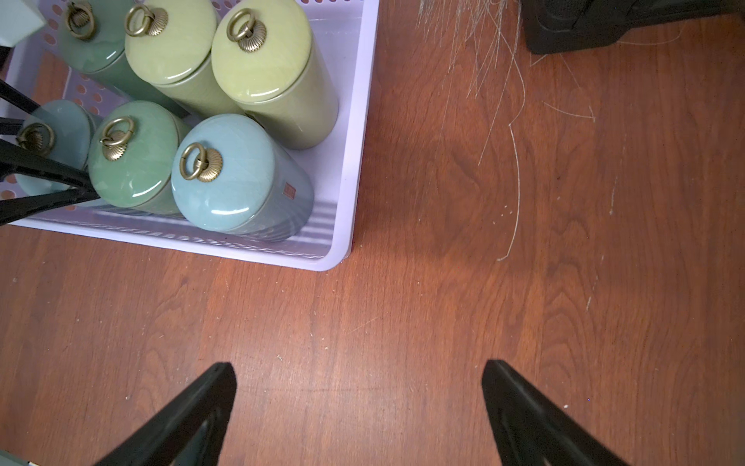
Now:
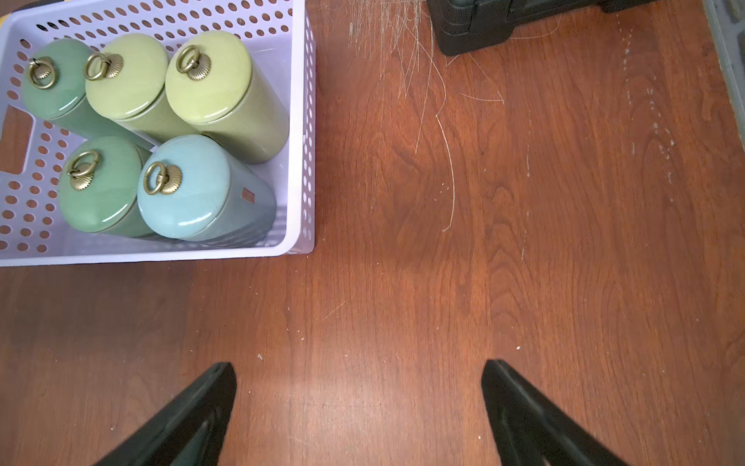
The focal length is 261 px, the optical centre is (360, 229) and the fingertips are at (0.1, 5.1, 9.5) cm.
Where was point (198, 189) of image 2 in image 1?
[238, 180]
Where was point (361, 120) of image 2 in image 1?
[420, 117]
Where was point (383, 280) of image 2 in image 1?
[422, 302]
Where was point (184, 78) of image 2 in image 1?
[234, 47]
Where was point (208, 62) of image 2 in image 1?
[264, 31]
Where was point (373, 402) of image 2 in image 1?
[394, 430]
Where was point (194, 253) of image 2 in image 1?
[226, 250]
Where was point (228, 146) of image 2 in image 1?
[272, 129]
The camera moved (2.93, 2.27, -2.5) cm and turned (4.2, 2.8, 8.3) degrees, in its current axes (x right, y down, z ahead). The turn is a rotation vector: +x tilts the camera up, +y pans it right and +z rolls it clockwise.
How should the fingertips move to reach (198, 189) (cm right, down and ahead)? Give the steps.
Same point in image 1: (238, 180)
Lens distortion: small
Without the rotation = (238, 180) rotated by (-4.2, -2.8, -8.3) degrees = (219, 218)
Disparity in y = 218 - 189 = 29 px
Pixels from centre = 218 - 229 = -11 px
Depth = (focal length × move down - pixels from centre × move ahead) / disparity = (261 × 2.27 - (-11) × (-2.5)) / 29 = (592.47 - 27.5) / 29 = 564.97 / 29 = 19.5 cm
Right of the camera ≈ -12.1 cm
Down from the camera ≈ -2.8 cm
From the fingertips = (right, down, depth) - fingertips = (-12.1, -2.8, 19.5) - (0.1, 5.1, 9.5) = (-12.2, -7.9, 10.0) cm
Between the fingers? no
